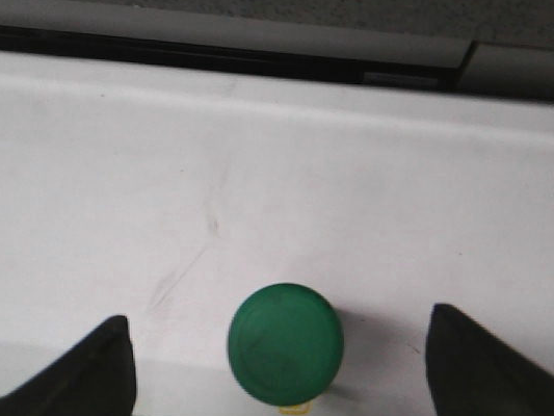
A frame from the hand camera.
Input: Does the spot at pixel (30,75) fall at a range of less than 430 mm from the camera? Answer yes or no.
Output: Yes
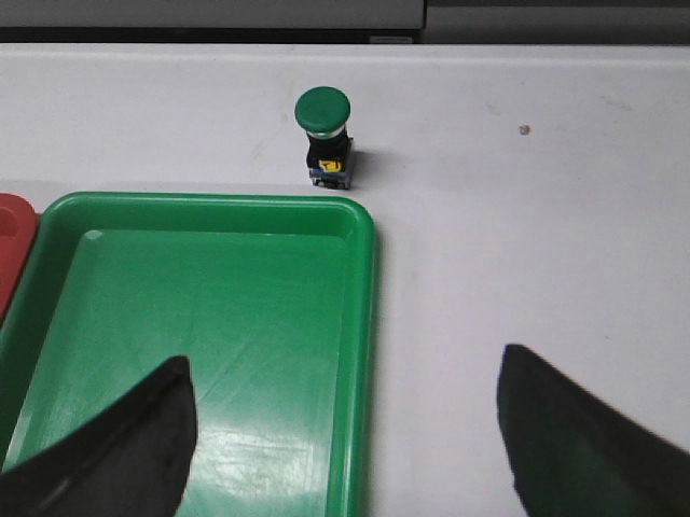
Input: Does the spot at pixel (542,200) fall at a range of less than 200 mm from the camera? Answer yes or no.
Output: No
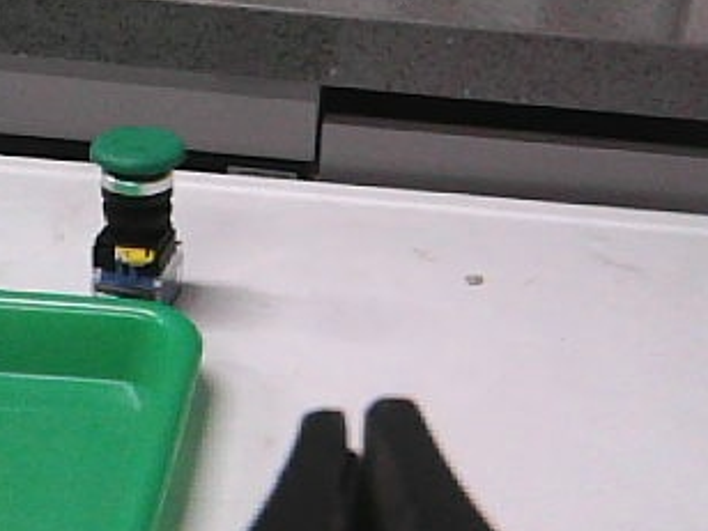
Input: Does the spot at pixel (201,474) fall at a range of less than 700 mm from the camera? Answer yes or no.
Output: Yes
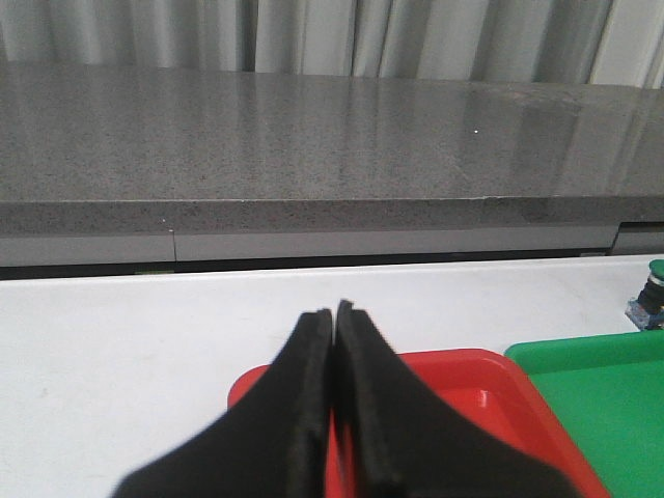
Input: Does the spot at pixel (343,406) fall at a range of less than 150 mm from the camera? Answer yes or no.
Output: Yes
